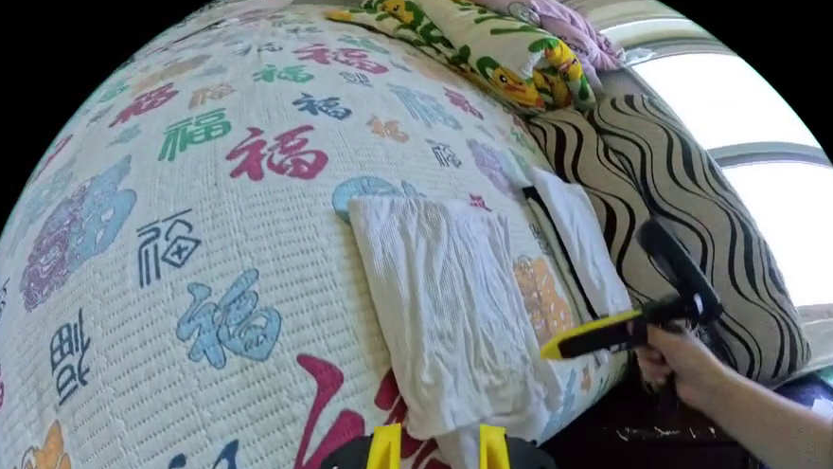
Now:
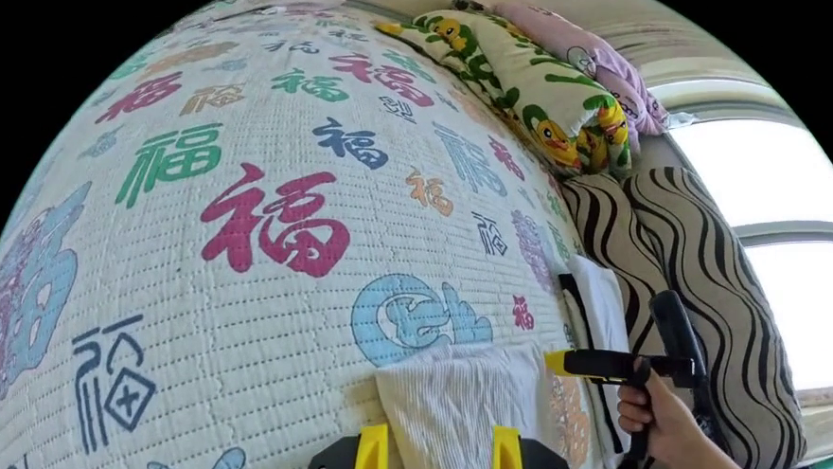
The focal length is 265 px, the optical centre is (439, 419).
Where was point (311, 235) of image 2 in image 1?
[301, 159]
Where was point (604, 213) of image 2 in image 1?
[571, 142]
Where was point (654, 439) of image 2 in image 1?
moved
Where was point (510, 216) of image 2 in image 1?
[465, 143]
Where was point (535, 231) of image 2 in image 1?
[493, 154]
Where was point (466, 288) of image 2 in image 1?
[422, 186]
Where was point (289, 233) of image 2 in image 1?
[286, 159]
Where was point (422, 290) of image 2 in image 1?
[385, 185]
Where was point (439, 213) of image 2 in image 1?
[396, 141]
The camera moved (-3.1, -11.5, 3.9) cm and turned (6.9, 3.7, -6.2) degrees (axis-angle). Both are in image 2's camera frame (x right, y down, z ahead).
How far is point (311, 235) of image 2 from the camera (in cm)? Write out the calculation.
In image 1: (301, 159)
Lens distortion: too large to triangulate
Depth ~ 13.1 cm
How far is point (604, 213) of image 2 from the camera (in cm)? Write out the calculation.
In image 1: (571, 142)
Lens distortion: too large to triangulate
Depth ~ 48.4 cm
